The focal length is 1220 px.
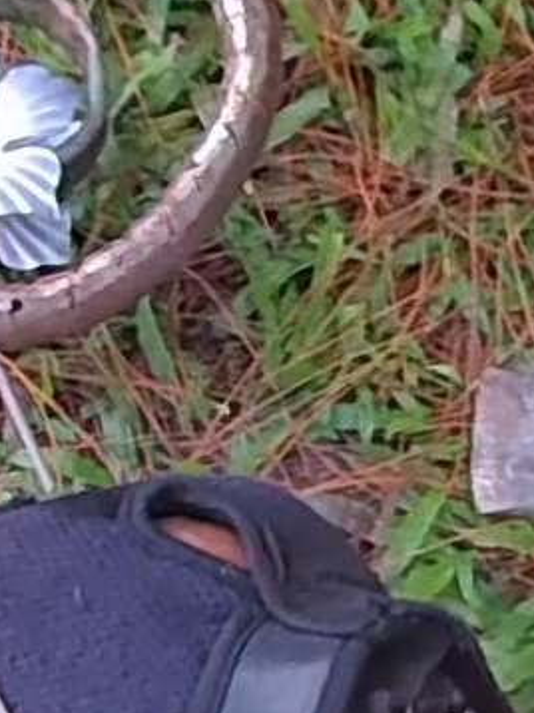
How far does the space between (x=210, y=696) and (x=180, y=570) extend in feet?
0.09

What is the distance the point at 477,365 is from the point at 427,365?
21 mm

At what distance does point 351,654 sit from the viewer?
185 mm

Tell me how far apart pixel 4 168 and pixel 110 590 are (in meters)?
0.21

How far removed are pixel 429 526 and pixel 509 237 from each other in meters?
0.13

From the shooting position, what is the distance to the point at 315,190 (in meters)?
0.50

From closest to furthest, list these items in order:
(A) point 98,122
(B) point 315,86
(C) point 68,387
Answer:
(A) point 98,122 → (C) point 68,387 → (B) point 315,86

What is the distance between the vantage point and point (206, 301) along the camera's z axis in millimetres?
481

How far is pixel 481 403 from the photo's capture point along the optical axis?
0.48 meters

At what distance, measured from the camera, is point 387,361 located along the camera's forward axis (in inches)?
18.93

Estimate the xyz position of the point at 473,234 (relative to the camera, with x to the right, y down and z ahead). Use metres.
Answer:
(0.083, -0.049, 0.499)

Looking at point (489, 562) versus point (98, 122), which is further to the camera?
point (489, 562)

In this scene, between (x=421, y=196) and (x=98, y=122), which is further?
(x=421, y=196)

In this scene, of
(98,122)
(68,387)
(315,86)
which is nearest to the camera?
(98,122)

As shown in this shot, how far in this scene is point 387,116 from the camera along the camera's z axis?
511mm

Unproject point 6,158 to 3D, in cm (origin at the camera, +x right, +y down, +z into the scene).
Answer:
(-8.3, -6.3, 38.7)

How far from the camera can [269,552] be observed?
0.21 m

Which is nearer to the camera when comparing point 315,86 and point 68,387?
point 68,387

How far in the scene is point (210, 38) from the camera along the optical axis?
0.50 metres

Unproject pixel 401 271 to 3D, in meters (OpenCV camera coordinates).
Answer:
(0.053, -0.034, 0.493)

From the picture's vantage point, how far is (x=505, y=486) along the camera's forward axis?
467 mm

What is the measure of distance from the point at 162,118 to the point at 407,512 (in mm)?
189

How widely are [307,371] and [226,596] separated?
0.26 meters
